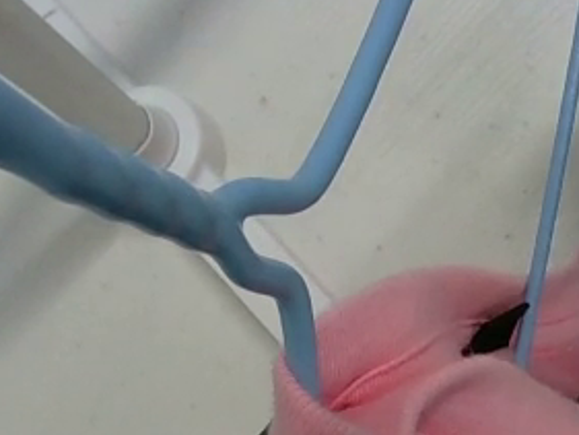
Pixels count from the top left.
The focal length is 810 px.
I'd like to know which is nearer the camera: pixel (386, 345) or pixel (575, 112).
(A) pixel (575, 112)
(B) pixel (386, 345)
B
Could you work out the distance between pixel (575, 112) and pixel (124, 17)?
(A) 110 millimetres
(B) 221 millimetres
(C) 55 millimetres
B
depth of pixel (27, 411)
(A) 384 millimetres
(B) 222 millimetres
A
Straight-line distance, pixel (310, 246) to pixel (27, 411)?
(A) 36 millimetres
(B) 17 millimetres
(C) 157 millimetres
(D) 75 millimetres
C
How far does the camera sit from pixel (124, 17)?
(A) 281 millimetres
(B) 419 millimetres
B
Please report the distance between the lens and pixel (310, 246).
(A) 85 millimetres
(B) 41 millimetres
(C) 365 millimetres
(D) 176 millimetres
C
From this vantage point, how far off is pixel (176, 256)?
(A) 382 millimetres
(B) 739 millimetres
(C) 1429 millimetres
(D) 197 millimetres
A
